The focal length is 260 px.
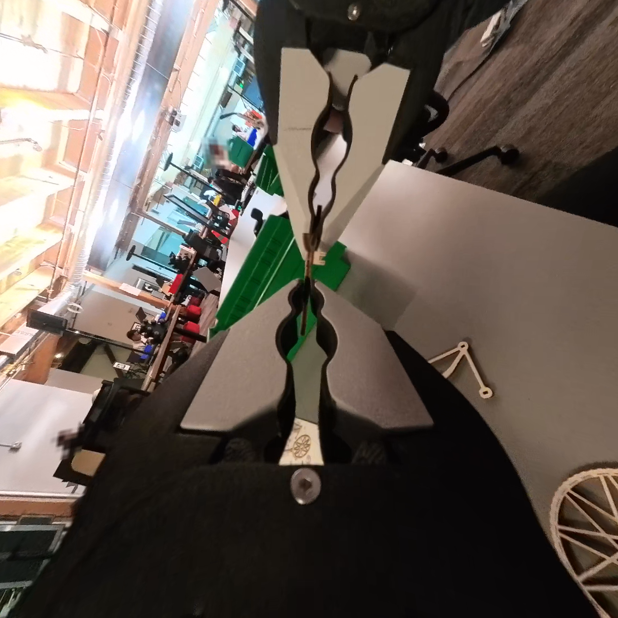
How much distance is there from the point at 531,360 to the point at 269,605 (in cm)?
20.0

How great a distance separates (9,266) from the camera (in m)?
4.155

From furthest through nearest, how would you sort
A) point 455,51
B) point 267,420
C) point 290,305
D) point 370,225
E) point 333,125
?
point 455,51, point 370,225, point 333,125, point 290,305, point 267,420

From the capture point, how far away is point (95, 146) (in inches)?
181.55

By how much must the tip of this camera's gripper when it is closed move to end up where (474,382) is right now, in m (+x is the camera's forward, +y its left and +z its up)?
(0.038, -0.122, -0.069)

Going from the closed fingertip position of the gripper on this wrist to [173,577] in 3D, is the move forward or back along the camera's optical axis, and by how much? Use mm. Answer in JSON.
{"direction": "back", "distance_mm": 113}

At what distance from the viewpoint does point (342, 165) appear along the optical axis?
5.44 inches

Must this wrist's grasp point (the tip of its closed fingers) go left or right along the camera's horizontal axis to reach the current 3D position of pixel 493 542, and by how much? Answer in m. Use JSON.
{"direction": "right", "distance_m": 0.031}

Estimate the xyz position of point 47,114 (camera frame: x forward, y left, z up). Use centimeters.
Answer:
(348.1, 350.6, 261.6)

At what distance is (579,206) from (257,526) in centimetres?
38.6

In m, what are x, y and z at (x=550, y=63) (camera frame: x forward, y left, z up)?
(1.054, -0.981, 0.999)

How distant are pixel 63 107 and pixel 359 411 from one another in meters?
6.020

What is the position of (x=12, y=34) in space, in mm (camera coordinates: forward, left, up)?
(2964, 3395, 3141)

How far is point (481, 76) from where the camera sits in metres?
1.375

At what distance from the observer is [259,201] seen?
1338 millimetres

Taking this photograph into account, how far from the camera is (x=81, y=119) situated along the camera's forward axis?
14.155 feet

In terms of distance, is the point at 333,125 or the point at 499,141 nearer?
the point at 333,125

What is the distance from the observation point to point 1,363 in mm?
4467

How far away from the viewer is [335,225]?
5.92 inches

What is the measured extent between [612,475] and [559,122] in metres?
1.325

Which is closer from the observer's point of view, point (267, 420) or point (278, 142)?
point (267, 420)

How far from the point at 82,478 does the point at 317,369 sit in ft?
8.583

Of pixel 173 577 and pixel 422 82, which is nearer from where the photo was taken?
pixel 173 577

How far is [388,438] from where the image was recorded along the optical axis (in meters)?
0.062

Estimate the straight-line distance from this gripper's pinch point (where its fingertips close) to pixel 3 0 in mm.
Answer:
5185

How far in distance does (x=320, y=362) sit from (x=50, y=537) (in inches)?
80.32

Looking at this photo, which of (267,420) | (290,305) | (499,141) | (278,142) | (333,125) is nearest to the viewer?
(267,420)
